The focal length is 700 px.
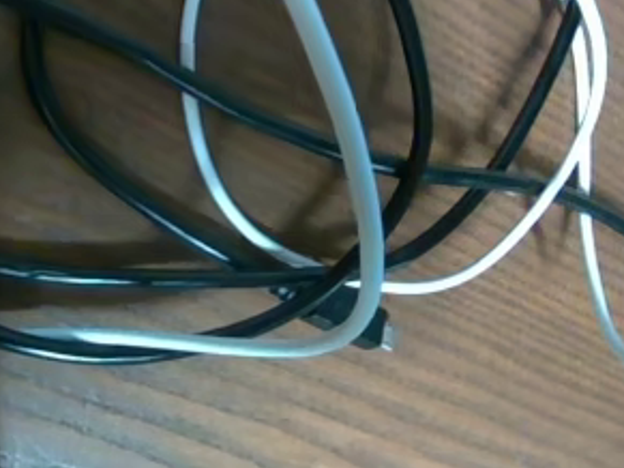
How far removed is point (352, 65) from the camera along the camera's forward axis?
6.59 inches

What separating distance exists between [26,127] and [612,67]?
0.508ft

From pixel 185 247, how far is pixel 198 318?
0.017m

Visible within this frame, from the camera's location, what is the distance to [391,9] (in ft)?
0.558

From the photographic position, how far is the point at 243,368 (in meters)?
0.163

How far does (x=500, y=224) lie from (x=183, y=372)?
0.306 feet

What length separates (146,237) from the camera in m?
0.149

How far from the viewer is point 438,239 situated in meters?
0.172

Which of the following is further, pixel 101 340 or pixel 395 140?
pixel 395 140

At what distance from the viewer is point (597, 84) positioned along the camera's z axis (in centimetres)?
17.0

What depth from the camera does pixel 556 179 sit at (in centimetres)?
17.7

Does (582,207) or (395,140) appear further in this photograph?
(582,207)

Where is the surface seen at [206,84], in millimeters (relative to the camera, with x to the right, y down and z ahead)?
(-23, -31, 149)

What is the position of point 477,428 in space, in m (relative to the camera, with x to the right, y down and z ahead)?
(0.046, 0.055, 0.198)

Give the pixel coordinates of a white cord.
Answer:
(346, 117)

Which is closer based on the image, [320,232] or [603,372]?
[320,232]

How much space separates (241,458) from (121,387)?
36mm

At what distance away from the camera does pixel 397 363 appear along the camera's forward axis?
0.183 m
